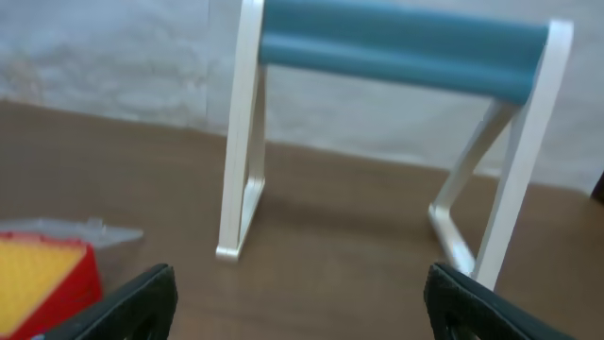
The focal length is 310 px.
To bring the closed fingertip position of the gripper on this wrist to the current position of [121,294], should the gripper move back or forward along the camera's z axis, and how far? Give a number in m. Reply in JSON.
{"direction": "back", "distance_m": 0.022}

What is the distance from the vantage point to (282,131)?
2.087ft

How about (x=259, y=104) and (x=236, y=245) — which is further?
(x=259, y=104)

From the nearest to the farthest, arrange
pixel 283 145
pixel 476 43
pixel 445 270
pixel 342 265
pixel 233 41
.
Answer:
pixel 445 270 → pixel 476 43 → pixel 342 265 → pixel 233 41 → pixel 283 145

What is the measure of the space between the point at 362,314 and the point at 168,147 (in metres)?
0.441

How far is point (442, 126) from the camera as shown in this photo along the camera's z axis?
60.7 cm

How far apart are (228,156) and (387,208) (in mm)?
279

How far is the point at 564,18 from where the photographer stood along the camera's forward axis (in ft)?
1.718

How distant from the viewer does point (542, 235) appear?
0.471 m

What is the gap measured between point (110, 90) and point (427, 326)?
685mm

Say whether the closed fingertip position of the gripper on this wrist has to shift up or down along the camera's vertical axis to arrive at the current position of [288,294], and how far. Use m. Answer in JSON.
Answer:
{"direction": "down", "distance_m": 0.096}

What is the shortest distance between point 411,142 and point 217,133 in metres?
0.398

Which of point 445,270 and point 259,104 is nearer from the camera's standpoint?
point 445,270

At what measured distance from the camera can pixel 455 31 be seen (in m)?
0.280

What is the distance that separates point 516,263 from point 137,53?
718 mm

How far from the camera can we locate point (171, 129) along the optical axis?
63.2 cm

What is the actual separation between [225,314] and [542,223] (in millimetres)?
518

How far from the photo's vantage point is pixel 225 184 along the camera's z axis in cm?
32.6

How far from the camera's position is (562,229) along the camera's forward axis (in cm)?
49.7

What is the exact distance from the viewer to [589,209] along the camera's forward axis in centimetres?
56.8

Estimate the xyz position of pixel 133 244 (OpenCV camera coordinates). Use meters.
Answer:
(-0.191, 0.083, 0.351)

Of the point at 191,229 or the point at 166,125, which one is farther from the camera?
the point at 166,125

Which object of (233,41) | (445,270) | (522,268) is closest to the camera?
(445,270)

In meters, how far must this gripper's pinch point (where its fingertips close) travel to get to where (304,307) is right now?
0.234

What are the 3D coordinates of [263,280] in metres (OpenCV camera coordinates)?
(-0.039, 0.116, 0.332)

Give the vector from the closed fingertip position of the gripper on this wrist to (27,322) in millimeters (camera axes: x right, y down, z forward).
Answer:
(-183, 70, 106)

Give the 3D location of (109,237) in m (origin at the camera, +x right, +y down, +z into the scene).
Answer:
(-0.218, 0.075, 0.350)
